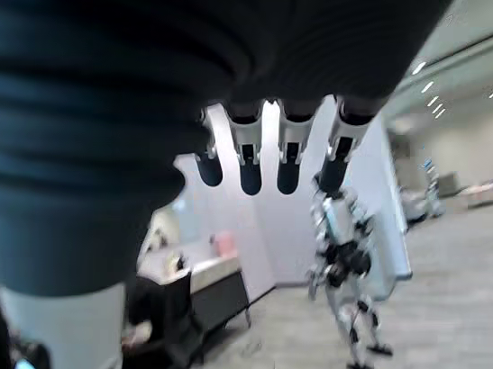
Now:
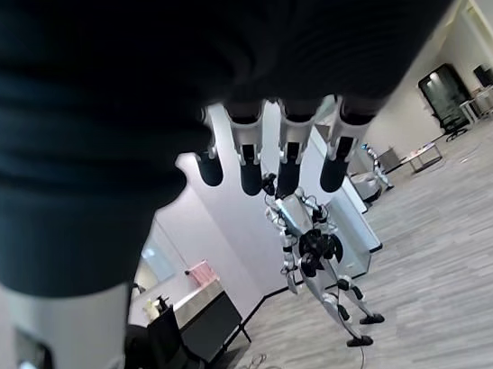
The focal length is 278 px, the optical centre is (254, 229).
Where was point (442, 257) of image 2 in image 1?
[474, 311]
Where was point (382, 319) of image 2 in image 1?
[390, 353]
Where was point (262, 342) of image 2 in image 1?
[262, 330]
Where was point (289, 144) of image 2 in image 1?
on the gripper
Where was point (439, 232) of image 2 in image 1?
[479, 283]
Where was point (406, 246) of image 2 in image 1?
[438, 285]
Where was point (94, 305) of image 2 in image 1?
on the gripper
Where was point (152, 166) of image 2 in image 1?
on the gripper
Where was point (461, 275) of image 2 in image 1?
[491, 337]
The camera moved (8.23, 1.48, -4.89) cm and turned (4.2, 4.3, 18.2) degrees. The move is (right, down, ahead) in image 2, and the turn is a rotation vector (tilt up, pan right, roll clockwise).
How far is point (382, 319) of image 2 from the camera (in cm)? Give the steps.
Same point in image 1: (390, 353)
Lens distortion: small
With the camera's turn undone = (390, 353) rotated by (-4.2, -4.3, -18.2) degrees = (403, 327)
Disparity in x = 403 - 382 = 21 px
Pixels from centre = 403 - 254 = 149 px
Depth = (focal length * move right - pixels from centre * move ahead) / disparity = (278 * 8.23 - 149 * (-4.89)) / 21 = (2287.94 - (-728.61)) / 21 = 3016.55 / 21 = 143.6 cm
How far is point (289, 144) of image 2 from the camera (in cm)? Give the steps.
Same point in image 1: it moves with the camera, so can't triangulate
Depth by eye: about 16.7 cm
